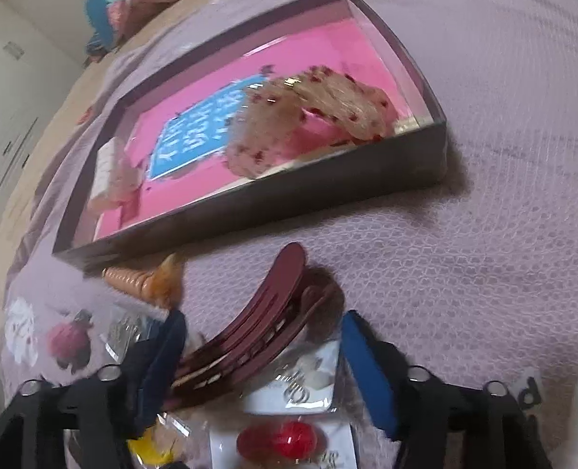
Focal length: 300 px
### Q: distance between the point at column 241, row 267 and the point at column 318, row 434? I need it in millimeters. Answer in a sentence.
The distance from the point at column 241, row 267 to the point at column 318, row 434 is 94 mm.

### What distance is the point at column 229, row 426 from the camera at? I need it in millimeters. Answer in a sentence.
The camera is separated from the point at column 229, row 426 by 116 mm.

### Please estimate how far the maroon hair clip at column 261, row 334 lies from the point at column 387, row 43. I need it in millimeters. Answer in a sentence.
The vector from the maroon hair clip at column 261, row 334 to the point at column 387, row 43 has a length of 188 mm.

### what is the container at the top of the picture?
an open box

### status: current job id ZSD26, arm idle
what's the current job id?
the current job id is ZSD26.

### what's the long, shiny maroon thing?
a hair clip

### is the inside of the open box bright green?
no, it's pink and blue

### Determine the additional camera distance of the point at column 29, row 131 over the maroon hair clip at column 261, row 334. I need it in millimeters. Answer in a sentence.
From the viewpoint, the point at column 29, row 131 is farther than the maroon hair clip at column 261, row 334 by approximately 1436 mm.

